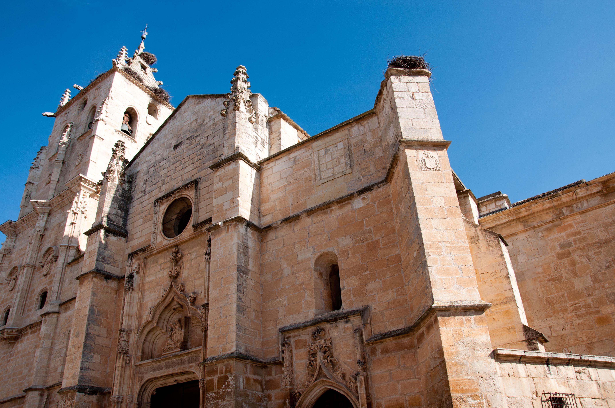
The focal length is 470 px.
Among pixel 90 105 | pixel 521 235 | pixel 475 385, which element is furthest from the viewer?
pixel 90 105

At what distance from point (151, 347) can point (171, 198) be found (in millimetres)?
3731

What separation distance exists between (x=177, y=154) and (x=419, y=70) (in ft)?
23.6

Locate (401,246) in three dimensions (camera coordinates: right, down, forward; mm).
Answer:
(1611, 732, 8062)

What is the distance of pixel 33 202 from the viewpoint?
18.6 m

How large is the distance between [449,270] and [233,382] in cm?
403

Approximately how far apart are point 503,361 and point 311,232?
14.6 feet

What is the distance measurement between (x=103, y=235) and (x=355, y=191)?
7.23 meters

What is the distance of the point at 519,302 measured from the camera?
774 centimetres

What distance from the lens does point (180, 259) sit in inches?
431

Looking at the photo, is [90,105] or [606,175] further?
[90,105]

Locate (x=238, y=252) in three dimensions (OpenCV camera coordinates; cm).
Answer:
(-136, 95, 920)

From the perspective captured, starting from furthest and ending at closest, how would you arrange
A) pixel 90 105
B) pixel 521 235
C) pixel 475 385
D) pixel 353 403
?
1. pixel 90 105
2. pixel 521 235
3. pixel 353 403
4. pixel 475 385

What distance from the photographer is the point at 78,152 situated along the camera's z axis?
67.4 feet

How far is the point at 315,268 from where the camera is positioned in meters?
9.06

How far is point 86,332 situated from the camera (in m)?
11.0

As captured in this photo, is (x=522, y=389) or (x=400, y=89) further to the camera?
(x=400, y=89)

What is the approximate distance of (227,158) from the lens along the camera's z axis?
1041 centimetres

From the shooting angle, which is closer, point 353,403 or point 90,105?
point 353,403

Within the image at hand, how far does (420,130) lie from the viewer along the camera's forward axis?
26.8 feet

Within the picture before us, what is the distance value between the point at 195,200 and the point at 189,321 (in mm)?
2900

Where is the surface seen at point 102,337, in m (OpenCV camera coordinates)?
(-4.95, 3.21, 11.27)

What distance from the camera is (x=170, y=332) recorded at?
10273 millimetres
